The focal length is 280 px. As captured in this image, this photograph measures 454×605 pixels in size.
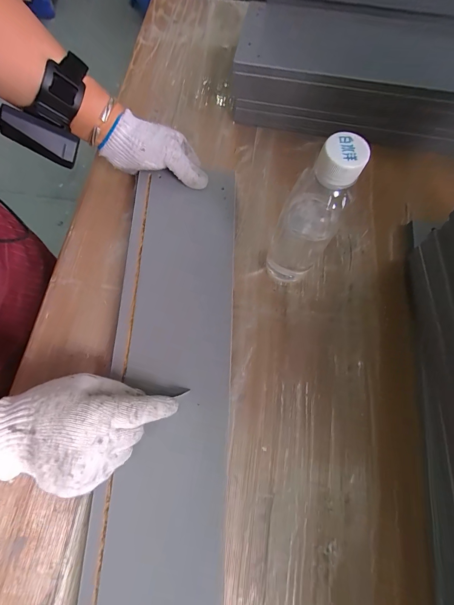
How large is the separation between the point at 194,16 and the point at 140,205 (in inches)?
16.02

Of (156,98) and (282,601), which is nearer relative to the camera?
(282,601)

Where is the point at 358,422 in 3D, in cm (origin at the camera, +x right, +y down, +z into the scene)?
(14.3, 13.1, 30.5)

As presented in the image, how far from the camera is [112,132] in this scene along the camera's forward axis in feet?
1.042

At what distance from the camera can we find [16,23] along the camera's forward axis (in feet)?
0.798

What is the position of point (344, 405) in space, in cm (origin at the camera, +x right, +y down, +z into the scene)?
(12.9, 11.3, 31.0)

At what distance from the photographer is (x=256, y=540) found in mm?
272

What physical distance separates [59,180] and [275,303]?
131.4 centimetres

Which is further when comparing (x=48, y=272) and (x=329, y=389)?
(x=48, y=272)

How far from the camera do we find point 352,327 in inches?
13.45

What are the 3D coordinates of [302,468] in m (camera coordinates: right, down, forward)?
(0.078, 0.173, 0.291)

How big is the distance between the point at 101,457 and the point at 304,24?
58.5 centimetres

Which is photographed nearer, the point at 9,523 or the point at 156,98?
the point at 9,523

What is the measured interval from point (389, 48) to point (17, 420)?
0.638m

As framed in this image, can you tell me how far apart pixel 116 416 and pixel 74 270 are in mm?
214

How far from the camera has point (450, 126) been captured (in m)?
0.369

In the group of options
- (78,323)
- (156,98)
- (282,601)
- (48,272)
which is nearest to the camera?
(282,601)

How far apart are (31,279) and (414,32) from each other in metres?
0.669

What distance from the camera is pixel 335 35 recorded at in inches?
15.73

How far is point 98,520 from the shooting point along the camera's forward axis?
26.7 centimetres

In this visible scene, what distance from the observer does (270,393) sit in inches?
12.41

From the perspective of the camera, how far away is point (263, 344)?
1.087ft

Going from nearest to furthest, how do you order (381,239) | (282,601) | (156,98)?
(282,601)
(381,239)
(156,98)
